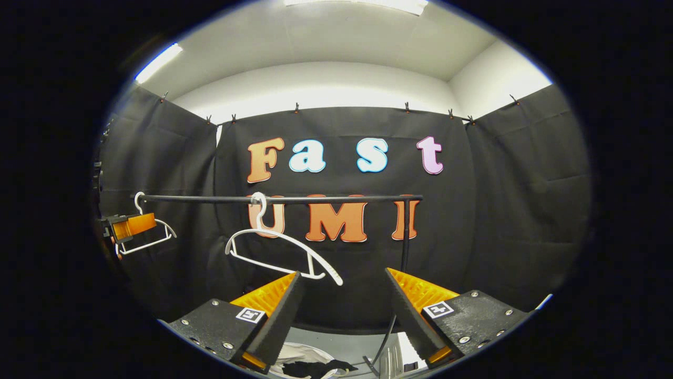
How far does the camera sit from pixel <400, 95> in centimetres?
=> It's 123.8 cm away.
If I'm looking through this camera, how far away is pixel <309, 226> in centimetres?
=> The depth is 100.6 cm.
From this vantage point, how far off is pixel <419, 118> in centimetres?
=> 108.8 cm.
